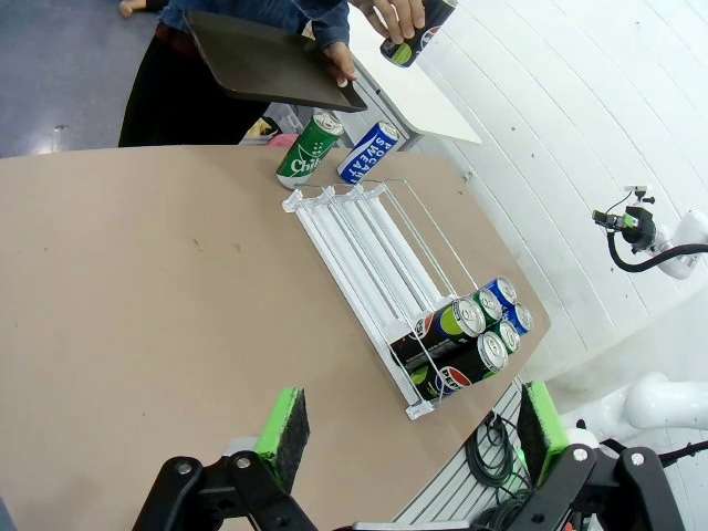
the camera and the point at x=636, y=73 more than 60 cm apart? Yes
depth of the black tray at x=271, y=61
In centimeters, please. Approx. 67.6 cm
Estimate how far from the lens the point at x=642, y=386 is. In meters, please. Approx. 0.701 m
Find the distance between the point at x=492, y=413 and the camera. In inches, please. Approx. 34.0 in
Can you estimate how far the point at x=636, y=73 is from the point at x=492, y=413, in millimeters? Approx. 1595 mm
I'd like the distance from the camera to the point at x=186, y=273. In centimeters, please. Approx. 45.0 cm
